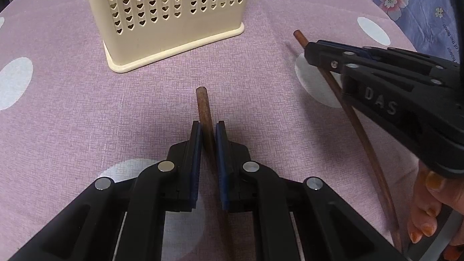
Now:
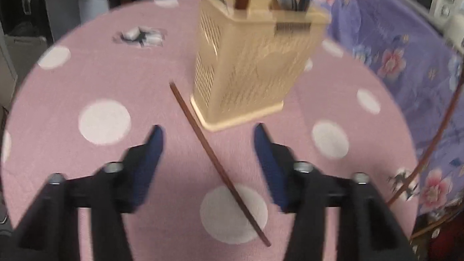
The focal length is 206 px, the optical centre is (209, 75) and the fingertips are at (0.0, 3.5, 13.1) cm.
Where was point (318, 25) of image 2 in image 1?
out of view
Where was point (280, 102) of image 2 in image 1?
[238, 25]
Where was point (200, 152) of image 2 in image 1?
[98, 106]
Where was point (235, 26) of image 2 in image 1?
out of view
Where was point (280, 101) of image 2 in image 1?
[238, 23]
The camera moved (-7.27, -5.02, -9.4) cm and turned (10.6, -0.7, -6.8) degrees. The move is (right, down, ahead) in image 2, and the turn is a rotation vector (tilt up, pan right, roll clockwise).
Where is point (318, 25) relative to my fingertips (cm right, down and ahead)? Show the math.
Match in image 1: out of view, so can't triangulate
Estimated depth ≈ 19.6 cm
Right of the camera ≈ 11.8 cm
Down from the camera ≈ -5.4 cm
Offset = (right, down, depth) - fingertips = (11.8, -5.4, 19.6) - (0.0, 3.5, 13.1) = (11.8, -8.9, 6.5) cm
Between the fingers? no
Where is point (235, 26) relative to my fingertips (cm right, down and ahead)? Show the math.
Match in image 1: out of view, so can't triangulate
Estimated depth ≈ 15.4 cm
Right of the camera = (x - centre x) * depth / focal length = (235 - 209) * 15.4 / 206 = 1.9 cm
Down from the camera = (y - centre y) * depth / focal length = (26 - 75) * 15.4 / 206 = -3.7 cm
Offset = (right, down, depth) - fingertips = (1.9, -3.7, 15.4) - (0.0, 3.5, 13.1) = (1.9, -7.2, 2.3) cm
Between the fingers? no
